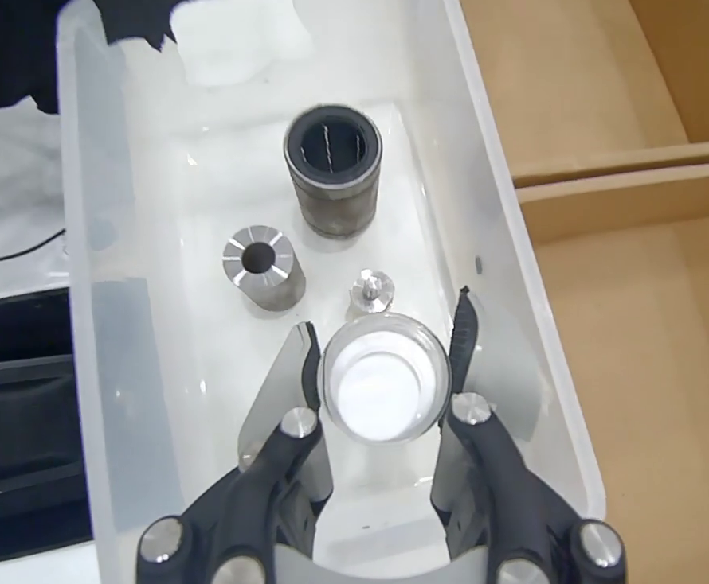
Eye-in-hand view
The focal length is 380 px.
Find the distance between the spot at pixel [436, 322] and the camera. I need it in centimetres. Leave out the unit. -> 25.3
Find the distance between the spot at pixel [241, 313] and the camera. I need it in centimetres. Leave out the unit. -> 25.9
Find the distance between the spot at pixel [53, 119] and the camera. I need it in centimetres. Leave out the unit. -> 98.0
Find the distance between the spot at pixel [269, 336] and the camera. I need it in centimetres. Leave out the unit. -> 25.5
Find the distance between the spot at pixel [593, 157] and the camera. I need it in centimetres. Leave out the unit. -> 20.6
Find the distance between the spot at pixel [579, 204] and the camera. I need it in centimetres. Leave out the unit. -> 21.2
